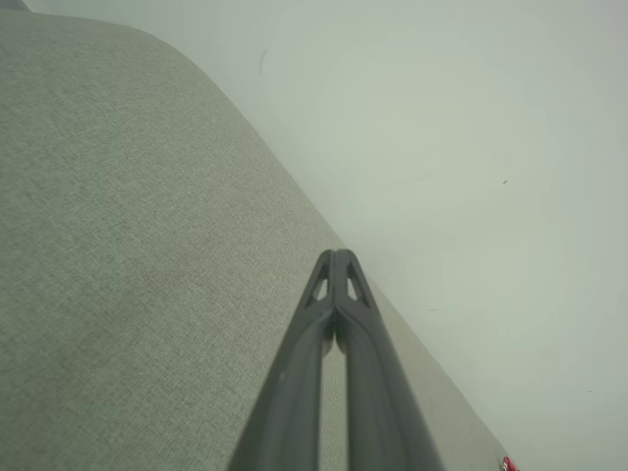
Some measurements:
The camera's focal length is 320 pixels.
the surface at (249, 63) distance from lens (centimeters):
51.7
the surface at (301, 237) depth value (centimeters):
30.9
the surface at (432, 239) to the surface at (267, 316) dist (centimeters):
43.2
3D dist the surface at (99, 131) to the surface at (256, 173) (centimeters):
13.2
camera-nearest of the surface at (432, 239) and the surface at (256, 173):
surface at (256, 173)
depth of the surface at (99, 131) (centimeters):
20.0
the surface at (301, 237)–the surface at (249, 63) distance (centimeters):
36.6
